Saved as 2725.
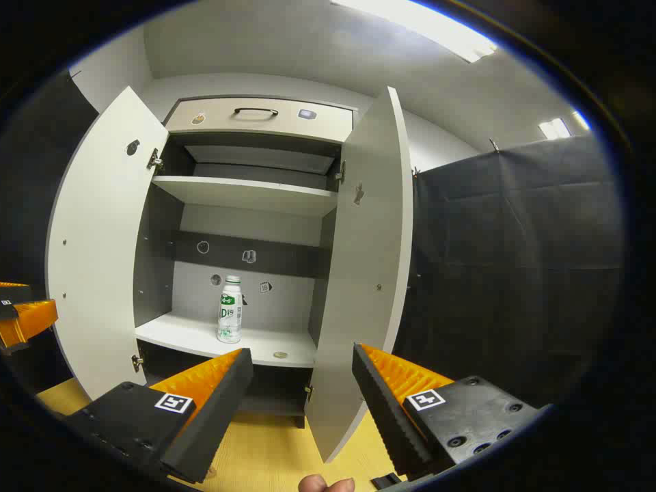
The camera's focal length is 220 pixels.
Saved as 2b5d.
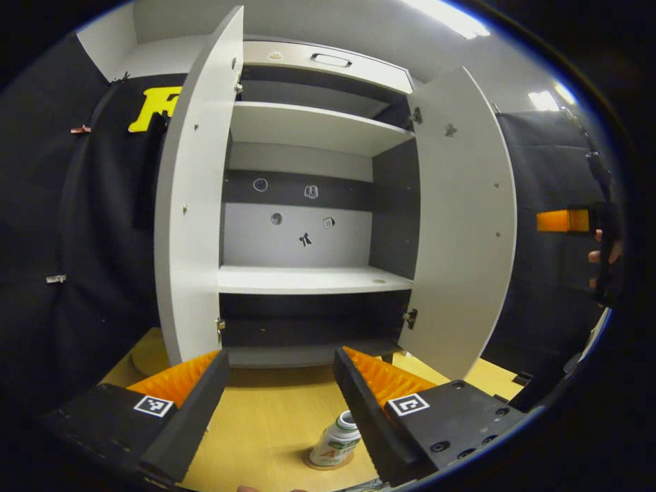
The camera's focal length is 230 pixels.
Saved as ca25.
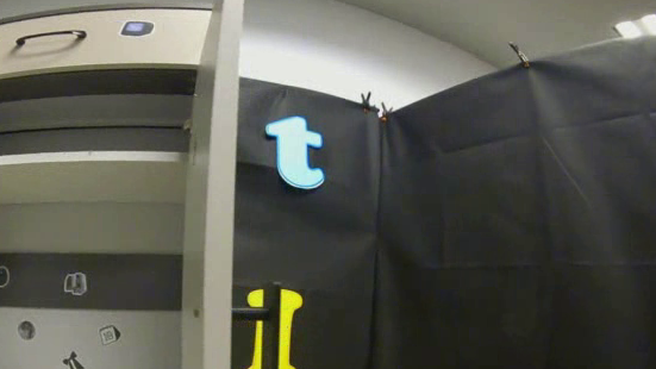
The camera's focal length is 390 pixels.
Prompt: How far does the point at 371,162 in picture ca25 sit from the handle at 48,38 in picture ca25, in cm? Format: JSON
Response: {"estimate_cm": 114.8}

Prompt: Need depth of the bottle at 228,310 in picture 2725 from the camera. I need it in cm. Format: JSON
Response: {"estimate_cm": 48.0}

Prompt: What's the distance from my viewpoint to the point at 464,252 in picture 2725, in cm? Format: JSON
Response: {"estimate_cm": 94.0}

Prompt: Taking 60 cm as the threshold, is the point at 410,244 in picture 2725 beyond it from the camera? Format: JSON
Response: {"estimate": false}

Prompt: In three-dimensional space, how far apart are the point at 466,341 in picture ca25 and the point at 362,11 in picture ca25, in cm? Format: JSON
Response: {"estimate_cm": 301.2}

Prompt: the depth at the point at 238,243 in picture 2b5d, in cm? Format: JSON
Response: {"estimate_cm": 66.5}

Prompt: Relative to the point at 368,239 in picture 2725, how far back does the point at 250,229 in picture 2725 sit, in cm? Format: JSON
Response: {"estimate_cm": 37.9}

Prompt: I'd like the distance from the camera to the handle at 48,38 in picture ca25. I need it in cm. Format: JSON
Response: {"estimate_cm": 44.5}

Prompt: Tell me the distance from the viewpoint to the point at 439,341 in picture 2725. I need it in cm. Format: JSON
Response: {"estimate_cm": 92.3}

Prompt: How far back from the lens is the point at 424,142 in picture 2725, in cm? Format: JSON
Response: {"estimate_cm": 250.3}

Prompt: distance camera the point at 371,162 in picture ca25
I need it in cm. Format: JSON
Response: {"estimate_cm": 142.4}

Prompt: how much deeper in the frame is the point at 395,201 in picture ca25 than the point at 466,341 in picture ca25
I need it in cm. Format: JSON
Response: {"estimate_cm": 40.9}

